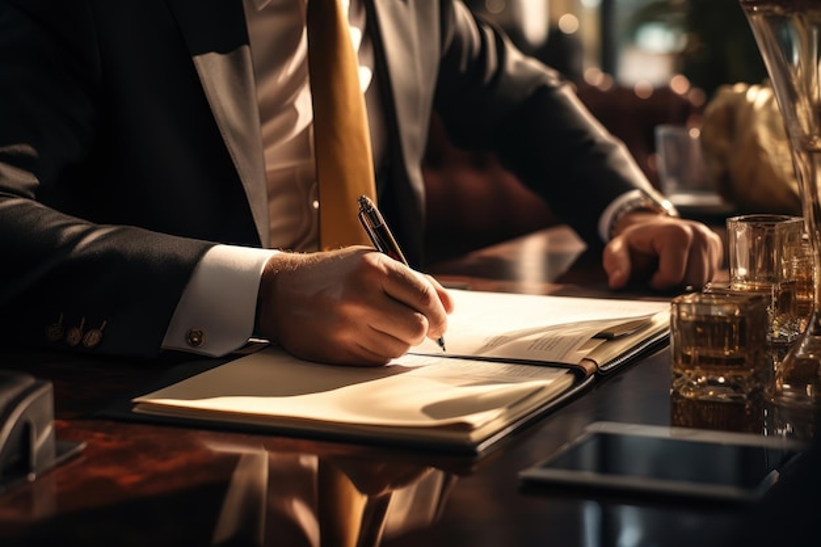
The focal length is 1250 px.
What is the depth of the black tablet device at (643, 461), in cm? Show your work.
Endpoints: (520, 472), (765, 493)
Physical span ≈ 15.1 cm
Span in the image = √((765 − 520)² + (493 − 472)²) = 246 px
Distance from the camera = focal length × physical span ÷ span in the image = 1250 × 15.1 ÷ 246 = 76.7 cm
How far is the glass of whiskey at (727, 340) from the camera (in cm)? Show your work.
Endpoints: (721, 293), (721, 402)
Physical span ≈ 8.3 cm
Span in the image = 402 − 293 = 109 px
Distance from the camera = focal length × physical span ÷ span in the image = 1250 × 8.3 ÷ 109 = 95.2 cm
